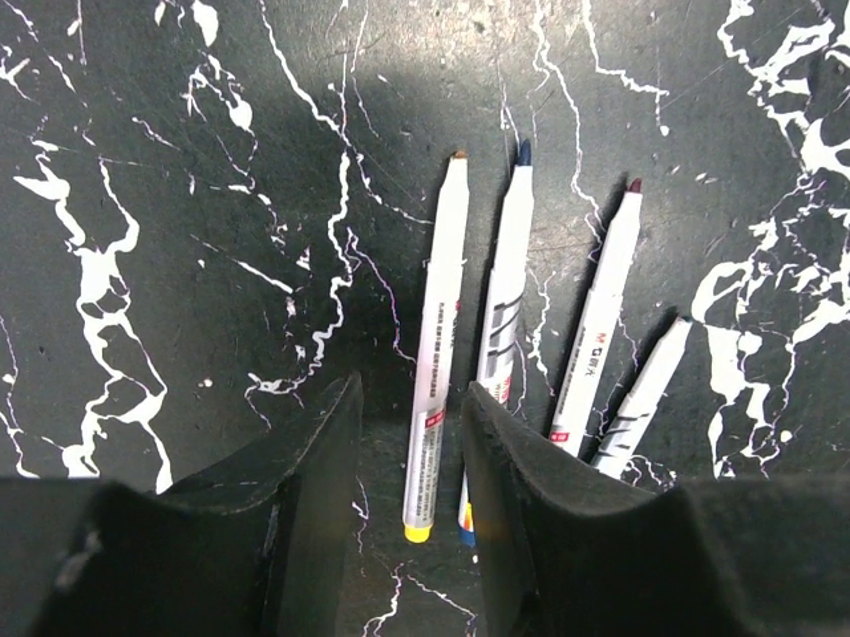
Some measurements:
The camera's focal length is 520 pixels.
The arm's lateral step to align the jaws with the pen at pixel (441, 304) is 0.4 inches to the right.
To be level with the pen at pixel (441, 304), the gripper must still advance 0.8 inches.
